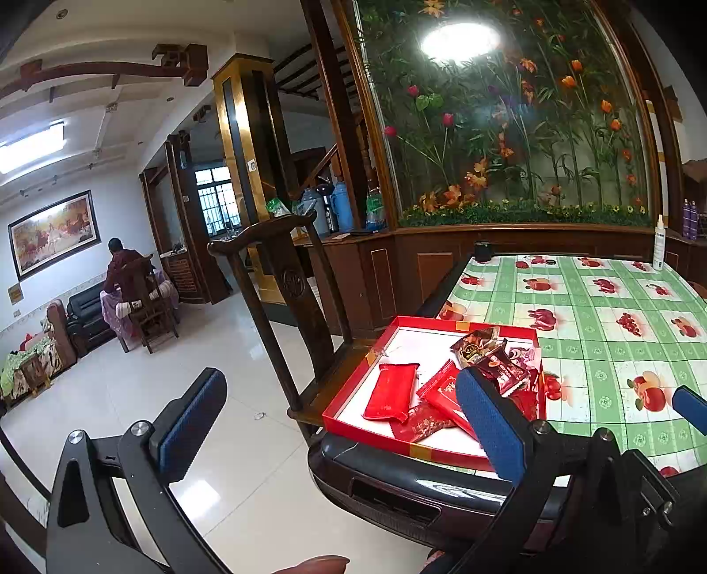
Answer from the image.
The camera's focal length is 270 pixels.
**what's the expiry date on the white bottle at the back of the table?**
Can't tell, no expiry date is readable on the bottle in this photo.

**Find the distance between the shallow red box at x=354, y=391 and the camera.**
roughly 13.9 inches

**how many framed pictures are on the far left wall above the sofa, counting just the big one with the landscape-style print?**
Just one

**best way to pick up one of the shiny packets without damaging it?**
Pinch it gently by a sealed edge so you don't crush the contents or tear the wrapper.

**Check whether the dark wooden chair at x=287, y=283 lies at a greater depth than point x=214, y=280.**
no

